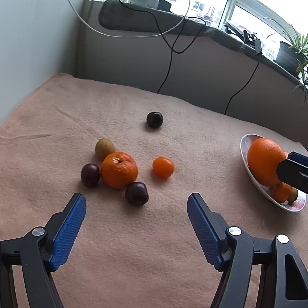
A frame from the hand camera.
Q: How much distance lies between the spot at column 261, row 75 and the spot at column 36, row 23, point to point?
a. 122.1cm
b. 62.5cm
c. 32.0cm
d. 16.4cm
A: b
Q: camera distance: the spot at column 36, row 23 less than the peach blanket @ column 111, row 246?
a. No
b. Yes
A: a
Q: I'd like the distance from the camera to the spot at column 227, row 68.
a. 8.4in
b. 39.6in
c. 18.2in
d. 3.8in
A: c
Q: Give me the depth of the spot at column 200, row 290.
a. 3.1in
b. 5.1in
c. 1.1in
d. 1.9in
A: b
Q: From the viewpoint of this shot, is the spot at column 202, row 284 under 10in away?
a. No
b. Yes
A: b
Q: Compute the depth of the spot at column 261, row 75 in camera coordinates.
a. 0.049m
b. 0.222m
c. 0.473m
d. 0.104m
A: c
